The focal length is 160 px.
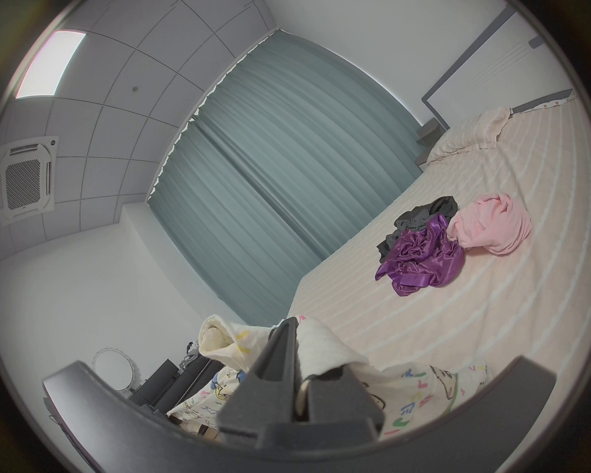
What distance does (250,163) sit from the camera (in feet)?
5.238

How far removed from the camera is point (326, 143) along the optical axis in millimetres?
1407

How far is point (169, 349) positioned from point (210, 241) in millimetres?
1491

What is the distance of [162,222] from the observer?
207.0cm

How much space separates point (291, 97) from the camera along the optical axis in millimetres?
1351

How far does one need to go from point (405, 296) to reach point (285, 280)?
1547 millimetres

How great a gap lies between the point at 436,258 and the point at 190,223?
244.1cm

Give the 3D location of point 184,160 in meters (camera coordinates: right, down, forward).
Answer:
(-1.506, -1.035, 1.765)

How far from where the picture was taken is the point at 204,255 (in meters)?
2.015

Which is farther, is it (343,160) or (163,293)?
(163,293)

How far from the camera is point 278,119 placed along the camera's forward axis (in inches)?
56.55

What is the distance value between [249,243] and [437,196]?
5.755ft

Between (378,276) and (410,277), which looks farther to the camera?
(378,276)

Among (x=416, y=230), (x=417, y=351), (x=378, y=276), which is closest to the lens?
(x=417, y=351)

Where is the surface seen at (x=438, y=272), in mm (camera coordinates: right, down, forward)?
(382, 96, 329)

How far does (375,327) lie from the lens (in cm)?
39.7

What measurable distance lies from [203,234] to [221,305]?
1.033 metres

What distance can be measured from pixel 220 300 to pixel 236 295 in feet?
0.988

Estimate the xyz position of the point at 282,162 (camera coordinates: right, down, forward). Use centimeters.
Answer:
(-12.6, -75.6, 153.0)

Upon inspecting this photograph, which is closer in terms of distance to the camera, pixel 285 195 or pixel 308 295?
pixel 308 295

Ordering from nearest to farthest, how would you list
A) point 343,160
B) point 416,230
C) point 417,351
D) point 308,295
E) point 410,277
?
point 417,351
point 410,277
point 416,230
point 308,295
point 343,160

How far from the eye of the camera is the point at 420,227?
485 millimetres

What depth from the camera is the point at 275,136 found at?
58.43 inches
